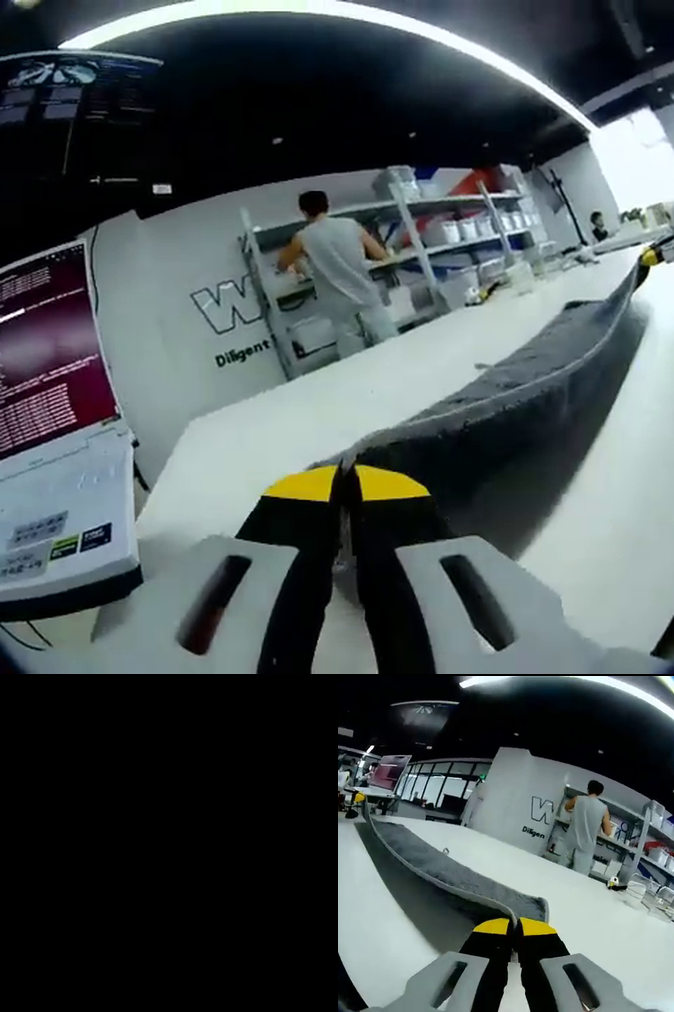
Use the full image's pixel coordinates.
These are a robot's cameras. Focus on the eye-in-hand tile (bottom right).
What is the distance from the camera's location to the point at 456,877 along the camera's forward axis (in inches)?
12.71

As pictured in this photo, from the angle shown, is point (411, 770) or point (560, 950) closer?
point (560, 950)

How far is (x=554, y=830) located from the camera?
106.36 inches

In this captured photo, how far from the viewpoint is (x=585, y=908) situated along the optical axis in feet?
1.267

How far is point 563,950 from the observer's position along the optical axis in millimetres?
61

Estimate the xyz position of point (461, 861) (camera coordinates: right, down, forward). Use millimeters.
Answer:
(-143, 54, 460)

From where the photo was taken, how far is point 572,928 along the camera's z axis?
25.8 cm

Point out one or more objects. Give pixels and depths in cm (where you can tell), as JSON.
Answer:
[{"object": "towel", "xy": [430, 863], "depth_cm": 33.3}, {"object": "wire basket", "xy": [661, 893]}]

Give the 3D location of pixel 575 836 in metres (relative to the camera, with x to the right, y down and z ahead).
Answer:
(0.874, -0.099, 1.721)

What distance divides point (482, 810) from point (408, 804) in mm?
1557

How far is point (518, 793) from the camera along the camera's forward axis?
2912 mm

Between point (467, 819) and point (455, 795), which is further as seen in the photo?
point (455, 795)

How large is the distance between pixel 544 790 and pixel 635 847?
2.195 m

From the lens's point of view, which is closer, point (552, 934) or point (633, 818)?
point (552, 934)

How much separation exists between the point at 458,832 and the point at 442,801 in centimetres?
365.5

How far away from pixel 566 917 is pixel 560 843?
2149 mm

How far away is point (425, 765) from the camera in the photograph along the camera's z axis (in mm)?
4786

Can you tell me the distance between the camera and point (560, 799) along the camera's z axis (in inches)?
105.49
